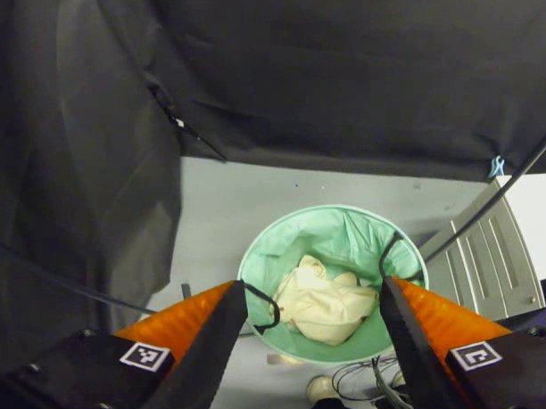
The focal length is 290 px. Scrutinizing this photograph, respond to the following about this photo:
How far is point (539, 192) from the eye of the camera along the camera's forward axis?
481 millimetres

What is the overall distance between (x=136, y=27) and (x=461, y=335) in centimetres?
104.3

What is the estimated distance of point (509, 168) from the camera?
3.403ft

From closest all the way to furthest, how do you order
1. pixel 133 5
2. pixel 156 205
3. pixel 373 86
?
pixel 133 5 → pixel 373 86 → pixel 156 205

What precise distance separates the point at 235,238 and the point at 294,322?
49.7cm

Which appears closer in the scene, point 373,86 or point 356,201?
point 373,86

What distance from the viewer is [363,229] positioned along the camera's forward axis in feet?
2.113

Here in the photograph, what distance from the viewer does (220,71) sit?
34.96 inches

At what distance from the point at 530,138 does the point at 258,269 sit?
1284 mm

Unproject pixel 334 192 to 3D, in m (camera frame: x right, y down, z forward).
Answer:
(0.251, -0.056, 1.158)

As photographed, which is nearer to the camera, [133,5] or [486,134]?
[133,5]

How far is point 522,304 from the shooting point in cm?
40.3

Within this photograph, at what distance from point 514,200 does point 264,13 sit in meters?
0.907

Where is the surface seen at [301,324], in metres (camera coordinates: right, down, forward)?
(0.058, 0.340, 0.646)

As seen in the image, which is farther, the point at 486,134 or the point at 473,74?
the point at 486,134

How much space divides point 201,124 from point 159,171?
0.941 ft

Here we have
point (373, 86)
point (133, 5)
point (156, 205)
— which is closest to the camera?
point (133, 5)

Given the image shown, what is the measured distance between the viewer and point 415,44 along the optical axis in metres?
0.677

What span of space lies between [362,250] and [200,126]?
2.822 ft

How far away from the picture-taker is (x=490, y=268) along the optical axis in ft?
1.783

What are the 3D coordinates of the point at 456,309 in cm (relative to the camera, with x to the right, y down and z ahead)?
(8.0, 5.9, 10.3)

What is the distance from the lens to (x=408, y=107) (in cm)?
90.4

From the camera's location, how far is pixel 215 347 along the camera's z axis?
108 mm
